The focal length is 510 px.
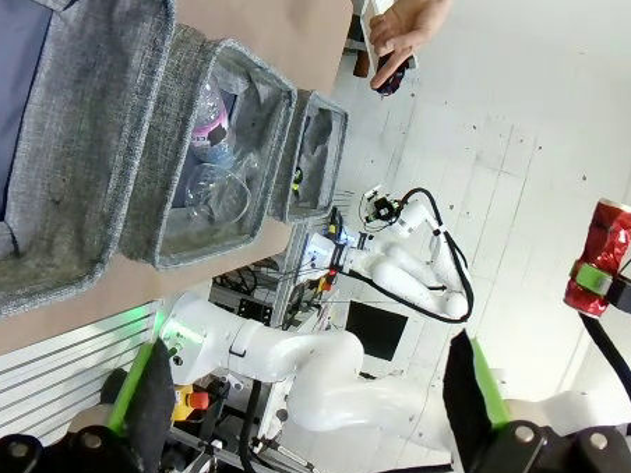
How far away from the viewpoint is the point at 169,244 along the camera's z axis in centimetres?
54.4

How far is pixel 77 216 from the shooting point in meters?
0.35

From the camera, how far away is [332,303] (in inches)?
119.80

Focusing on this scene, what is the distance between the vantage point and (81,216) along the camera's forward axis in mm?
348

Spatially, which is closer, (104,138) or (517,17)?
(104,138)

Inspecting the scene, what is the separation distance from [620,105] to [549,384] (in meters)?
2.38

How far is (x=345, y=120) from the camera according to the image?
1017mm

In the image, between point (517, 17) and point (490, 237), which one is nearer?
point (517, 17)

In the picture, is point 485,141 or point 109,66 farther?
point 485,141

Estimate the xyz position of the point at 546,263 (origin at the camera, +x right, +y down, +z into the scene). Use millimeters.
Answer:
(1858, 222, 3794)

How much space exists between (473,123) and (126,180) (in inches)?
153.12

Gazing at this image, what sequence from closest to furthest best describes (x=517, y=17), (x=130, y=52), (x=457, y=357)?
(x=457, y=357) < (x=130, y=52) < (x=517, y=17)

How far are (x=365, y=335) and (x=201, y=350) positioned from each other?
2.14 m

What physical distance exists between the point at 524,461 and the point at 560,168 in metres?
4.17

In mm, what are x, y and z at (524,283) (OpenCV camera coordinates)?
(1679, 387, 3841)

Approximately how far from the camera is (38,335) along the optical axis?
1.350 ft

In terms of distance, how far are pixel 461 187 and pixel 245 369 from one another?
3.28m

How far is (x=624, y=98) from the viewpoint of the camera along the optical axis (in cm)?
358.6

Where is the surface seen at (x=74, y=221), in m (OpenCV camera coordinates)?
(-0.180, -0.011, 0.350)

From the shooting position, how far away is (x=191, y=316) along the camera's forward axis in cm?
99.2

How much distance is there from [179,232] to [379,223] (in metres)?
1.61

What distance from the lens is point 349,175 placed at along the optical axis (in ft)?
13.40

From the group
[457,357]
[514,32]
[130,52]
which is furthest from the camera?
[514,32]
